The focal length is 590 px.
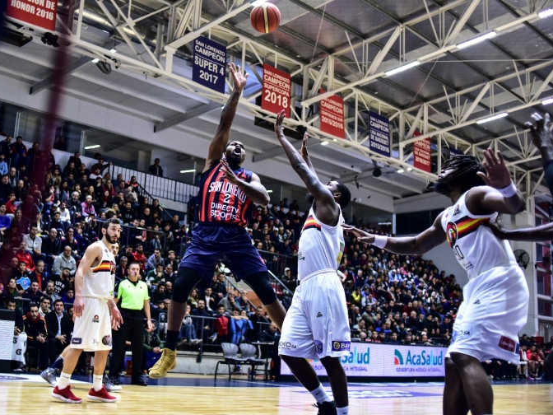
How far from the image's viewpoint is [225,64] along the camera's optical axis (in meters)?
16.1

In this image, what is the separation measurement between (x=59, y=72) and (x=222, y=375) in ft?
45.9

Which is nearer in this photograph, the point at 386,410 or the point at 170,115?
the point at 386,410

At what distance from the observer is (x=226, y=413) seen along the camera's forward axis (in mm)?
6295

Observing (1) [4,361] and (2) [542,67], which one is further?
(2) [542,67]

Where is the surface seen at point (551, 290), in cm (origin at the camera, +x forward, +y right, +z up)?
(3270, 1506, -453)

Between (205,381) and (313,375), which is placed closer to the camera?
(313,375)

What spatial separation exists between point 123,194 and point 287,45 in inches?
273

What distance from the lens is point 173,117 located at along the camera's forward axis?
21800mm

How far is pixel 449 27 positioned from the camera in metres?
18.0

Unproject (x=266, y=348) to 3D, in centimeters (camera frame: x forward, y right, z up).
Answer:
(1469, -26, -351)

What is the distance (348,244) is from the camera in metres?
26.4

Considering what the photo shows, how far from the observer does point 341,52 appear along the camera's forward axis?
18703 mm

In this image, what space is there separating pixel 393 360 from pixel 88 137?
42.0ft

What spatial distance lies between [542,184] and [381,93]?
13880 millimetres

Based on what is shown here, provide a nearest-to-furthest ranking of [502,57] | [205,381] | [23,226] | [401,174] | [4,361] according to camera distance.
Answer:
[23,226]
[4,361]
[205,381]
[502,57]
[401,174]

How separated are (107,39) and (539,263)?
24959 millimetres

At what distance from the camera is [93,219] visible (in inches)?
596

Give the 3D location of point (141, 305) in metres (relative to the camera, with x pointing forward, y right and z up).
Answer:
(9.71, -2.22, -1.62)

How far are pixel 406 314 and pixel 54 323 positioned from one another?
1499 cm

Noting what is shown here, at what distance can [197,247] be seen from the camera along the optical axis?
5162 millimetres

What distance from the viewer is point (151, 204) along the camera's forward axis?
19.7 metres

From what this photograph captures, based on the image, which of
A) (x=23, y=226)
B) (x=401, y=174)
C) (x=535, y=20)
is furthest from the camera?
(x=401, y=174)
